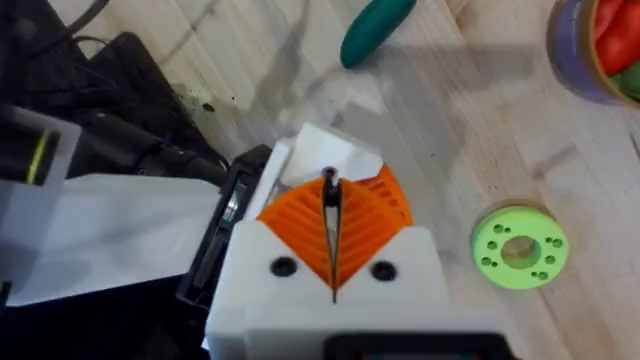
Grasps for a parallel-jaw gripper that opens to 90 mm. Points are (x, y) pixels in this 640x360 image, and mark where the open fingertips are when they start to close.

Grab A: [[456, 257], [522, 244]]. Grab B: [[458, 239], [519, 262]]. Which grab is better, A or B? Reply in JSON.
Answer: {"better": "A", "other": "finger_hits_object"}

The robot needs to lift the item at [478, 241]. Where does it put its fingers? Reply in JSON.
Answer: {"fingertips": [[469, 269], [513, 245]]}

